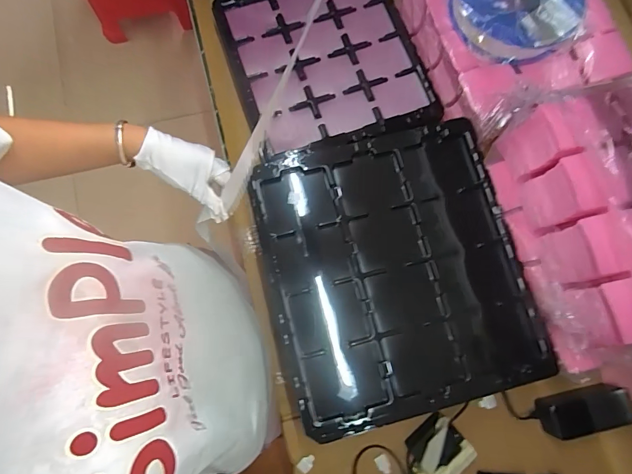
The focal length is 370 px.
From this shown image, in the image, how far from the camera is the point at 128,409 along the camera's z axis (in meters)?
0.229

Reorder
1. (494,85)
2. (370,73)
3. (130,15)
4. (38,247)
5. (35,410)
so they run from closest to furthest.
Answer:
(35,410) → (38,247) → (494,85) → (370,73) → (130,15)

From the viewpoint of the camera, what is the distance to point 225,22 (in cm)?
70.8

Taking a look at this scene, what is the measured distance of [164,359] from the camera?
282 mm

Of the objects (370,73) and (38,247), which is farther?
(370,73)

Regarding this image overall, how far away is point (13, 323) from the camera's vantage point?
0.201 metres

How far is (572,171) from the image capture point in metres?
0.472

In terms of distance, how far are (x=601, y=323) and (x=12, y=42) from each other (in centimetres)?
253.0

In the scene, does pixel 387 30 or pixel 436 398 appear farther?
pixel 387 30

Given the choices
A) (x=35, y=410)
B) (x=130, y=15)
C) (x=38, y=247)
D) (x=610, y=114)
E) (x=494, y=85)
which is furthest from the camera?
(x=130, y=15)

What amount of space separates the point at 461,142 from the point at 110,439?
523 millimetres

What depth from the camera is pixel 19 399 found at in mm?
190

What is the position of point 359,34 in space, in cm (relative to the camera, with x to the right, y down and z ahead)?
(8.2, -38.0, 70.3)

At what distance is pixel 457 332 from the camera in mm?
497

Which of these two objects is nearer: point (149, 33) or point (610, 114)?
point (610, 114)

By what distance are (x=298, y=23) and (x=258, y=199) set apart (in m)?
0.403

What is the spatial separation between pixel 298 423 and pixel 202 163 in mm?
436

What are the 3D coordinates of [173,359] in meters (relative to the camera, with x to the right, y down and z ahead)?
(-0.112, 0.097, 0.297)

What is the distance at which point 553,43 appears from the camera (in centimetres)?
57.9

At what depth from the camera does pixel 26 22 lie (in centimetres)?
184.3

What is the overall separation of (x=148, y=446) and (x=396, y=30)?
0.743 m

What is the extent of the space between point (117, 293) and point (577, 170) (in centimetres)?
52.7

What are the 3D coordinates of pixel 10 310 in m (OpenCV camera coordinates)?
(-0.165, 0.040, 0.202)
